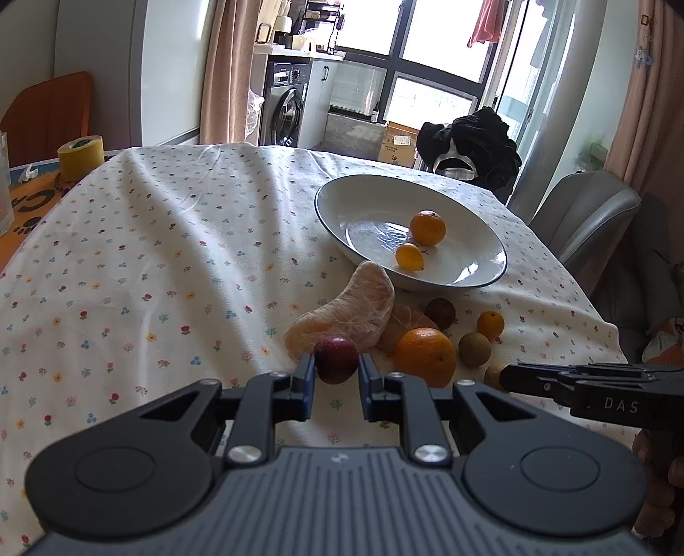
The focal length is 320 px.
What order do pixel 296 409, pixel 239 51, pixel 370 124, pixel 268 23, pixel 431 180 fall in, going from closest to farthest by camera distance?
pixel 296 409
pixel 431 180
pixel 239 51
pixel 268 23
pixel 370 124

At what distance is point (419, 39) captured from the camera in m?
2.052

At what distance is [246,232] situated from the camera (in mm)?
309

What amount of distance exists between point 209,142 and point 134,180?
91.7 cm

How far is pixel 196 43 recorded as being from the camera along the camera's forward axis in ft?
2.580

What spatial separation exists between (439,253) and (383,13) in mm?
2871

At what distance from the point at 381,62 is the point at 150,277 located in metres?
2.873

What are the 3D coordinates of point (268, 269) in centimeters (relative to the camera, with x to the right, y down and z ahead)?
(-6.0, -1.4, 27.0)

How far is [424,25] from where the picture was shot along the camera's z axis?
6.388ft

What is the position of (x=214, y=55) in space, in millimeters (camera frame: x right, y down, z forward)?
(-459, -854, 886)

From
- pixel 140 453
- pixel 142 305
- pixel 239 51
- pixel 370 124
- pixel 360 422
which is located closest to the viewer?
pixel 140 453

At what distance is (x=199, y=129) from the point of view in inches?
41.62

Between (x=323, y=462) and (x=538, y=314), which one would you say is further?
(x=538, y=314)

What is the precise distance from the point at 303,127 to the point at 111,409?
235.7 centimetres

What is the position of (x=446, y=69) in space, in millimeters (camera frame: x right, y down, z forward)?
(948, -1880, 2176)

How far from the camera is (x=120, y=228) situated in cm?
27.4

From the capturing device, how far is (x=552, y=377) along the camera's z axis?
15.3cm

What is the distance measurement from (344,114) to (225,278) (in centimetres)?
289.7

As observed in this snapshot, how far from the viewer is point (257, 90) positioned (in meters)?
1.369

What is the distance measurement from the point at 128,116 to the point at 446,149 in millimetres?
1175

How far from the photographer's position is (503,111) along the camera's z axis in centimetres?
177.1

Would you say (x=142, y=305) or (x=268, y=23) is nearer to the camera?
(x=142, y=305)

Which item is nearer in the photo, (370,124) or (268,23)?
(268,23)
